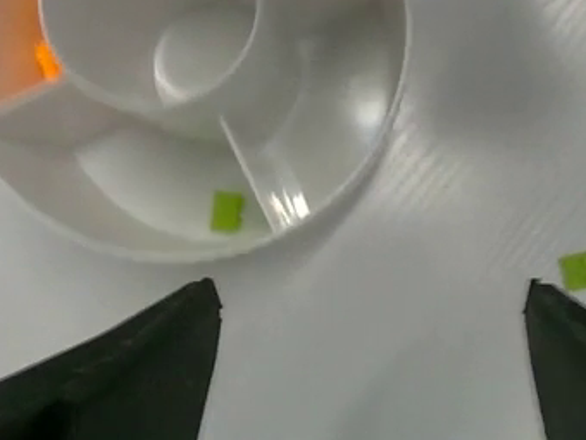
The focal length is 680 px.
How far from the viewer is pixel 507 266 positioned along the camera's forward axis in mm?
296

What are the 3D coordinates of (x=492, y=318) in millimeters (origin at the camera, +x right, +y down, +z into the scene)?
(90, 45, 297)

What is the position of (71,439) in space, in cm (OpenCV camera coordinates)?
(-2.7, 2.8, 9.0)

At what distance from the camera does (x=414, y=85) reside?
0.302m

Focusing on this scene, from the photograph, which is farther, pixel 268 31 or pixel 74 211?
pixel 74 211

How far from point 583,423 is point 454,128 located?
0.703ft

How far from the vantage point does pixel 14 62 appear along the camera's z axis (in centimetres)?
26.5

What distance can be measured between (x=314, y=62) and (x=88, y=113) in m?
0.095

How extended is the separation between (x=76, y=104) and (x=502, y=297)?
0.628 ft

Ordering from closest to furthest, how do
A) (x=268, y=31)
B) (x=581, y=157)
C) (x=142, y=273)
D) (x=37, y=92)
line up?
(x=268, y=31)
(x=37, y=92)
(x=581, y=157)
(x=142, y=273)

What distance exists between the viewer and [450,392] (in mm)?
299

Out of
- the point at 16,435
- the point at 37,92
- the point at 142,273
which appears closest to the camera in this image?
the point at 16,435

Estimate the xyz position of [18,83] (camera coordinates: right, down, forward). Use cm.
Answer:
(-9.9, -5.0, 26.4)

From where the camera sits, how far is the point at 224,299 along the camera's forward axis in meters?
0.313

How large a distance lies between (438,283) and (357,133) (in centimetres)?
7.7

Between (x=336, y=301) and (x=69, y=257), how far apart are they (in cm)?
12.2

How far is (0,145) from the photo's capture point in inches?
9.54

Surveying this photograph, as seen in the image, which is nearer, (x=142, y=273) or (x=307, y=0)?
(x=307, y=0)

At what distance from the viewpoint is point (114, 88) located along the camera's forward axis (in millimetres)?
223

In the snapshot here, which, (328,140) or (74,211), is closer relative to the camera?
(74,211)

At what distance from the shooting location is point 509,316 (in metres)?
0.296

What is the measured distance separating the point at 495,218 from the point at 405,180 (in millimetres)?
44

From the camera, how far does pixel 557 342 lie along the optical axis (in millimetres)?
116
